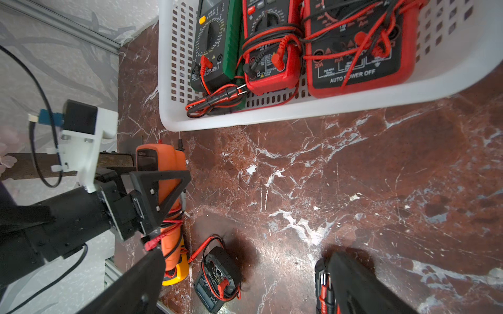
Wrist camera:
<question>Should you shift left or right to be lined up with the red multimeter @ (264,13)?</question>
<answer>Right for the red multimeter @ (264,13).</answer>
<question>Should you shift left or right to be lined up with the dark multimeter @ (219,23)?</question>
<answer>Left for the dark multimeter @ (219,23).</answer>
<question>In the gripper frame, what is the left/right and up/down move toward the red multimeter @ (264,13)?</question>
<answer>Move 2.3 centimeters right and 14.4 centimeters up.</answer>
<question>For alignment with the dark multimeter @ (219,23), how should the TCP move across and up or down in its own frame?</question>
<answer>You'd move 4.1 centimeters left and 13.7 centimeters up.</answer>
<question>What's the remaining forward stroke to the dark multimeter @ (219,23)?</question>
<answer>It's 25.0 centimeters.</answer>
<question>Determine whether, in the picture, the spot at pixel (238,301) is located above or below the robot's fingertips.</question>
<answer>In the picture, the spot at pixel (238,301) is below the robot's fingertips.</answer>
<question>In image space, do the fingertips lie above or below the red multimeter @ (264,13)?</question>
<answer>The fingertips appear below the red multimeter @ (264,13) in the photo.</answer>
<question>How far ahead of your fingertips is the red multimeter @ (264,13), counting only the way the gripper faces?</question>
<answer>23.1 centimeters ahead.</answer>
